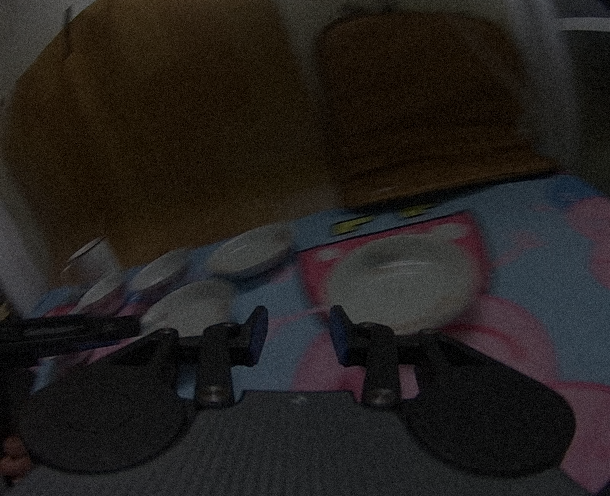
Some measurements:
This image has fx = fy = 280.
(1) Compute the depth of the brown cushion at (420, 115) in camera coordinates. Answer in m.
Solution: 0.376 m
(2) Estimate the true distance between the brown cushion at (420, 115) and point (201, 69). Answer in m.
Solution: 0.350 m
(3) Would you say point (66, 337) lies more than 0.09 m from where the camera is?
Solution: yes
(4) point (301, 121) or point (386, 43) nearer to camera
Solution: point (386, 43)
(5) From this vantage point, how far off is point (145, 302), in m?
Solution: 0.346 m
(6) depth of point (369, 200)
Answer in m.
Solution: 0.364 m
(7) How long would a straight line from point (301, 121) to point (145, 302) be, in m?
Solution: 0.354 m
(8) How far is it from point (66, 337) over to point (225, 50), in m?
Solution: 0.425 m
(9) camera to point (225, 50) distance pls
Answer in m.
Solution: 0.355 m
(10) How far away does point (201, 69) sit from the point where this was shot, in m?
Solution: 0.371 m
